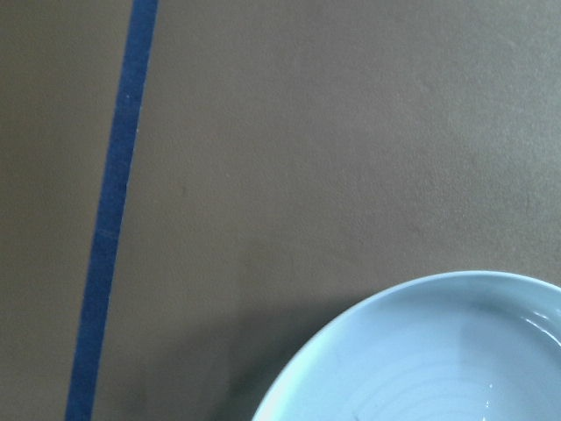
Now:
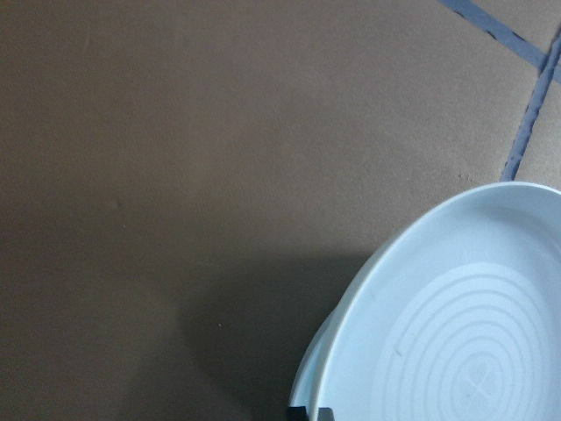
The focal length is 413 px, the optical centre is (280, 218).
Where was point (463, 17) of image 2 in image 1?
out of view
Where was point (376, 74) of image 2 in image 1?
out of view
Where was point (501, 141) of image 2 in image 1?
out of view
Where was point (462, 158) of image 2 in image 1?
out of view
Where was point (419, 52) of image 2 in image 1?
out of view
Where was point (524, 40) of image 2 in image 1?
out of view
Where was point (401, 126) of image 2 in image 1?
out of view
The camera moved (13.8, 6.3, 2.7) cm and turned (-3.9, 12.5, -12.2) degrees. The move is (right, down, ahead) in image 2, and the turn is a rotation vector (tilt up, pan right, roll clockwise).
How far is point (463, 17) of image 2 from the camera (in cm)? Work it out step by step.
Match in image 1: out of view, so can't triangulate
Depth by eye ≈ 22.9 cm
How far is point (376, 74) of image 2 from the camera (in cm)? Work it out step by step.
Match in image 1: out of view, so can't triangulate
Depth by eye ≈ 21.6 cm
